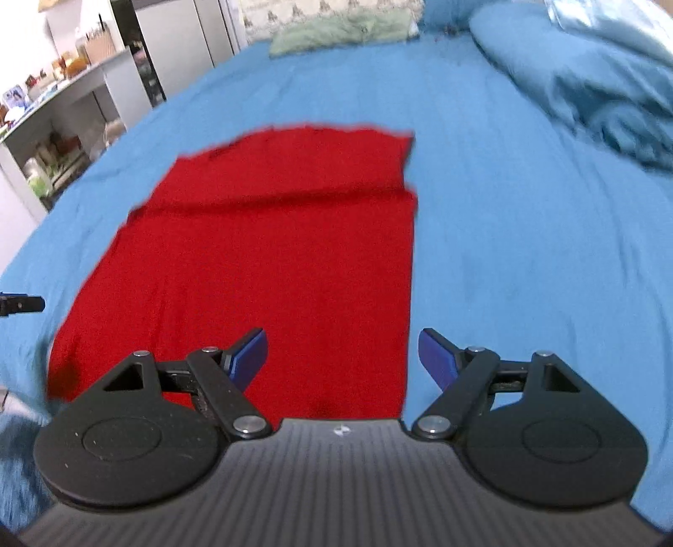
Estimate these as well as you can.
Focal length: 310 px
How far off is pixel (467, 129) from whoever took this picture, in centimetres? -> about 53 centimetres
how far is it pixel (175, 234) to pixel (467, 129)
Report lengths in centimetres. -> about 55 centimetres
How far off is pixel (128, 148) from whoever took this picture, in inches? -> about 30 inches
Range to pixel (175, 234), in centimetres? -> about 42 centimetres
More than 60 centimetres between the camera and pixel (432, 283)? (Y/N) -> N
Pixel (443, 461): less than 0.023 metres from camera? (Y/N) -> N
